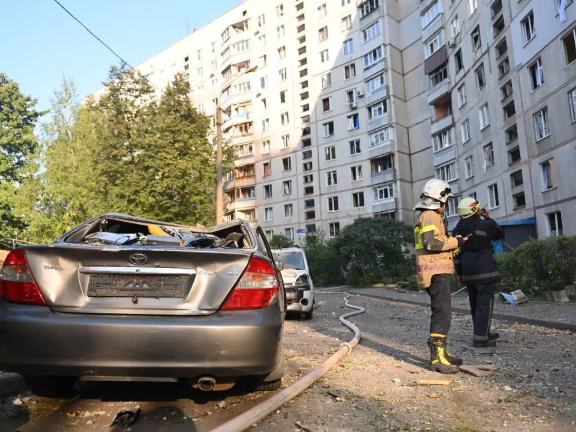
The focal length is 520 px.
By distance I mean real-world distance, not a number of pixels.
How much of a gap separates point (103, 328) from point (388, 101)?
45.1 meters

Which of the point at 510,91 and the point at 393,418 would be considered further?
the point at 510,91

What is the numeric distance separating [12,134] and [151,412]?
4280 centimetres

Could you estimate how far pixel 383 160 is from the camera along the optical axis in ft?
154

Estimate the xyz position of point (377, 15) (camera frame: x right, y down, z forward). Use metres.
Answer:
(8.27, -18.54, 47.49)

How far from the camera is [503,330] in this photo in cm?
848

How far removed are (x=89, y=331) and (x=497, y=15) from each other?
32.9 m

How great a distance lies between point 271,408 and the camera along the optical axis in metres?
3.72

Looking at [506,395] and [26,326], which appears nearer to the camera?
[26,326]

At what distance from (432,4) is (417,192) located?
15.6 m

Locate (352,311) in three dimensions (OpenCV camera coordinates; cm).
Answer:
(173, 254, 1379)

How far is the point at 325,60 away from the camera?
171 feet

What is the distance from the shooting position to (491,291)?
662 centimetres

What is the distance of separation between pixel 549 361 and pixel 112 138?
28.0m

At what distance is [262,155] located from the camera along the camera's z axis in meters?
56.1

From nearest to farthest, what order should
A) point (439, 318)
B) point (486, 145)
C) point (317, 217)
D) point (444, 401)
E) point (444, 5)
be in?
point (444, 401), point (439, 318), point (486, 145), point (444, 5), point (317, 217)

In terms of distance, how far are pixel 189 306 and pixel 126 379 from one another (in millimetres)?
612

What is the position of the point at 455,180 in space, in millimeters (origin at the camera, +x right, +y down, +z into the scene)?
(12259, -2631, 37534)

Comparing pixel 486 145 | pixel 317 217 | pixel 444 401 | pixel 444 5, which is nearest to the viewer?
pixel 444 401

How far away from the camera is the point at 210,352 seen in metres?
3.40

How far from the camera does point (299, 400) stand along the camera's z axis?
4.23 metres

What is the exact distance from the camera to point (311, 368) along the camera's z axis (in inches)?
219
